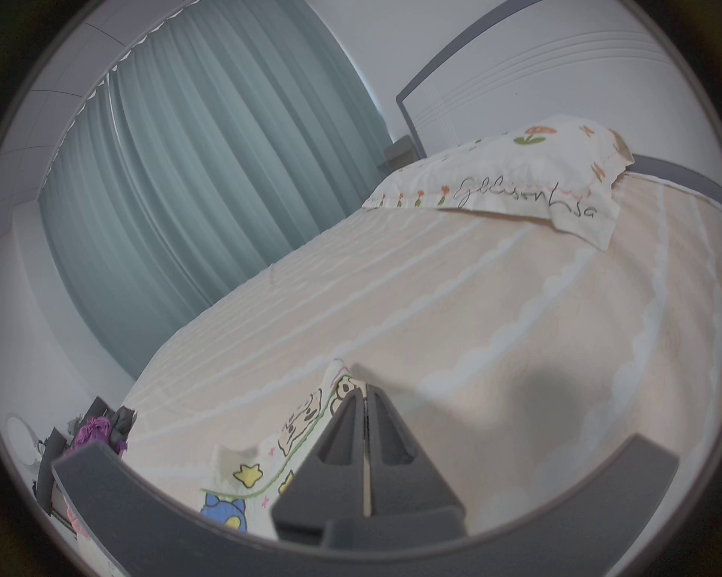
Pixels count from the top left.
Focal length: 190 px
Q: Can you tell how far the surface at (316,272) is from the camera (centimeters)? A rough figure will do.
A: About 41 cm
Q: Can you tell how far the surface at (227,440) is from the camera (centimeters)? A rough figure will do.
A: About 13 cm
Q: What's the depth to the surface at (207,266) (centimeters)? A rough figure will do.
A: About 109 cm
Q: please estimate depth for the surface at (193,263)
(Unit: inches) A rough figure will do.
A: About 42 in
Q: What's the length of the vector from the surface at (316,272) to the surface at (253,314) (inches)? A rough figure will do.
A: About 7 in
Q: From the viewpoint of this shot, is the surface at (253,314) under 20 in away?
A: Yes
